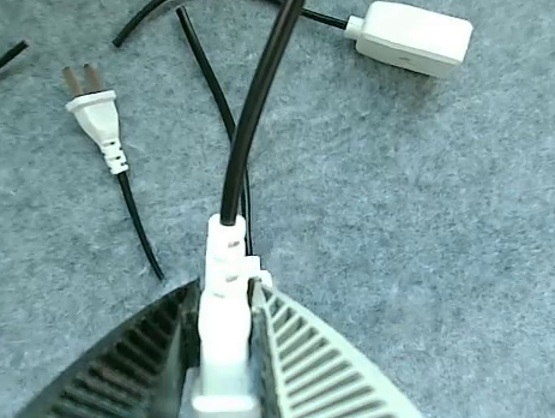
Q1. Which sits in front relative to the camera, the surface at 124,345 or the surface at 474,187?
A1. Closer: the surface at 124,345

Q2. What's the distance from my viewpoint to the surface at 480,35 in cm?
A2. The depth is 30.0 centimeters.

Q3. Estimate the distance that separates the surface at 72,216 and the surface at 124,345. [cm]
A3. Approximately 17.8 centimeters.

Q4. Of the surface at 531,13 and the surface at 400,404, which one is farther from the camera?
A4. The surface at 531,13 lies farther out.

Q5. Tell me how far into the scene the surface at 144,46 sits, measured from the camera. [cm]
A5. Depth: 26.9 centimeters.

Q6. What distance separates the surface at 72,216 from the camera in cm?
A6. 26.4 centimeters or so.

